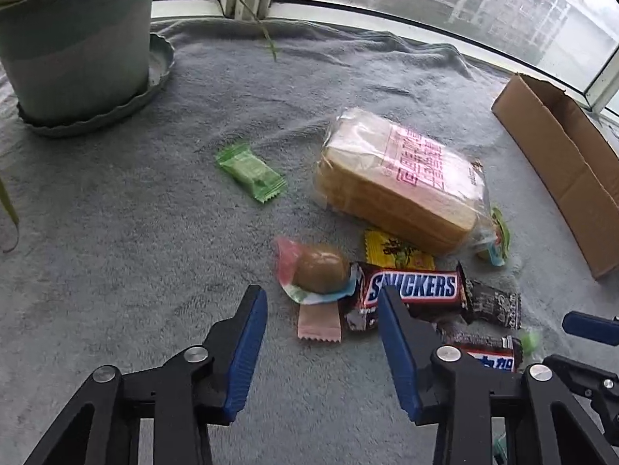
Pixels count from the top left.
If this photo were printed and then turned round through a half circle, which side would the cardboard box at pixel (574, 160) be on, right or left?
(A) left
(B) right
A
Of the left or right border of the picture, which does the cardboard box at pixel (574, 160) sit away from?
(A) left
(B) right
A
